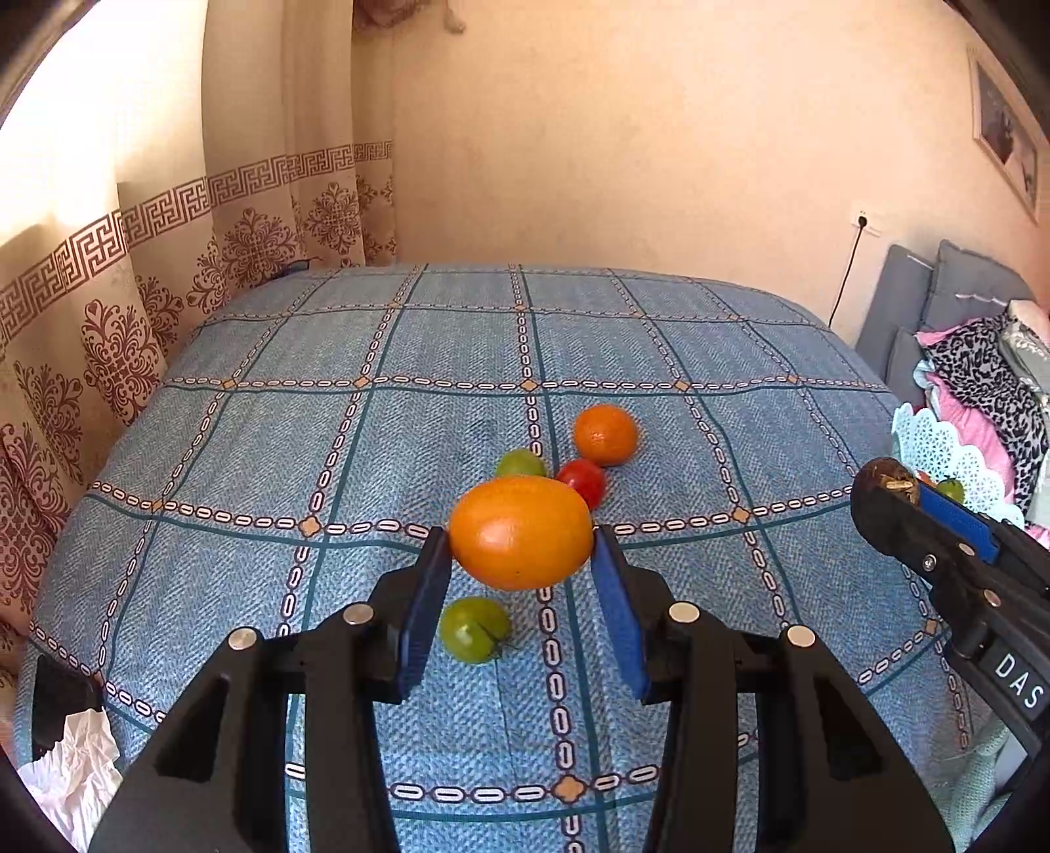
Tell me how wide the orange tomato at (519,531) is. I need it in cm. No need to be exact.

4

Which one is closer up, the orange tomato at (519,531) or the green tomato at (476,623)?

orange tomato

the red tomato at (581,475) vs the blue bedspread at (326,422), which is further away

blue bedspread

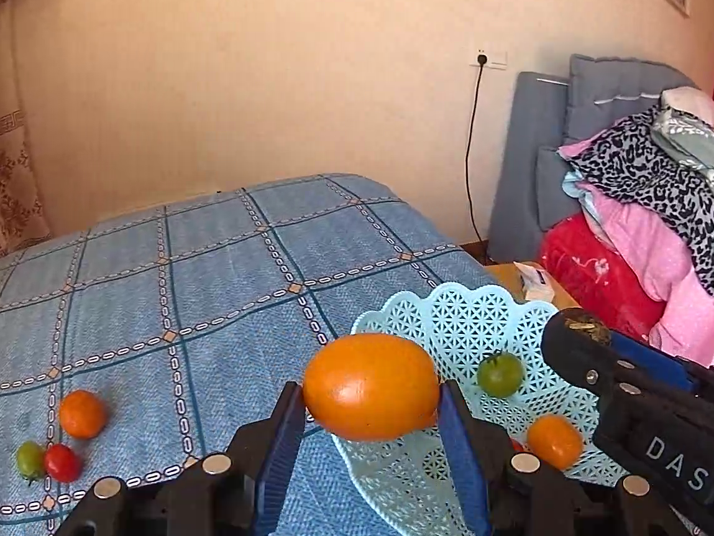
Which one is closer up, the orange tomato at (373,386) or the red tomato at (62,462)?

orange tomato

